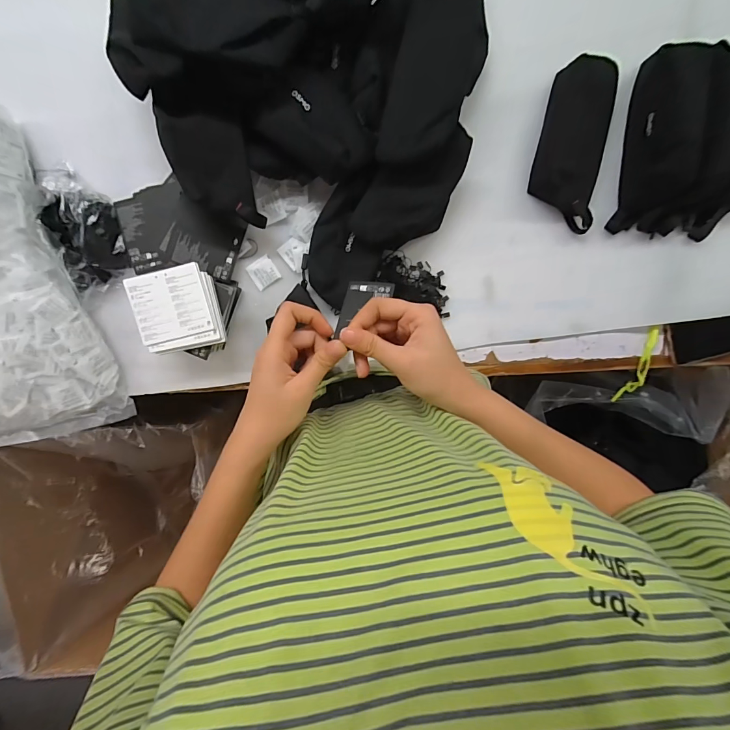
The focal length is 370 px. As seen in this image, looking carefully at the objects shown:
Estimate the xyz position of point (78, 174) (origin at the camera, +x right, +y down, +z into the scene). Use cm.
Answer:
(-40.9, -27.2, 52.1)

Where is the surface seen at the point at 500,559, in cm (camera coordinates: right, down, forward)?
(6.8, 9.7, 18.3)

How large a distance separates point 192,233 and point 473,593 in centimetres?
53.9

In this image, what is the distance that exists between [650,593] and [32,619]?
1246 millimetres

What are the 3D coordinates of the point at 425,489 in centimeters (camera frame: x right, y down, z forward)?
(3.8, 7.8, 22.8)

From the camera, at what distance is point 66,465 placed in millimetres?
840

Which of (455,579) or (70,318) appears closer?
(455,579)

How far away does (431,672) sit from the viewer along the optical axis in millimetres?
161

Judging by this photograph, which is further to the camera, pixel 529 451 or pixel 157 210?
pixel 157 210

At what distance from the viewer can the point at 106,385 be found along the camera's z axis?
558mm

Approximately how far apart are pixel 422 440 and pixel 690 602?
0.162 meters

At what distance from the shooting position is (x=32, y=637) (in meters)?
0.864

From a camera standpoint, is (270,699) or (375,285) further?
(375,285)

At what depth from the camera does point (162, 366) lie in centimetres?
58.1

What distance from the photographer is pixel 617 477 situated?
335 mm

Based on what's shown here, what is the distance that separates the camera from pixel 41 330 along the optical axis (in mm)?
509

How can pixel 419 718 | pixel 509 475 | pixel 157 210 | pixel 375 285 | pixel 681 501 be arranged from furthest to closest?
pixel 157 210 → pixel 375 285 → pixel 681 501 → pixel 509 475 → pixel 419 718

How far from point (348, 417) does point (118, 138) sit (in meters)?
0.549

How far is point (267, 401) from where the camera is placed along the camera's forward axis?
293 mm

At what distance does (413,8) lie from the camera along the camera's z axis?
0.424m

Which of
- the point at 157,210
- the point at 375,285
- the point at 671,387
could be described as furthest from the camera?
the point at 671,387

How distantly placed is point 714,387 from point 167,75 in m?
0.940

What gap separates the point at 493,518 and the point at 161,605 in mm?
271
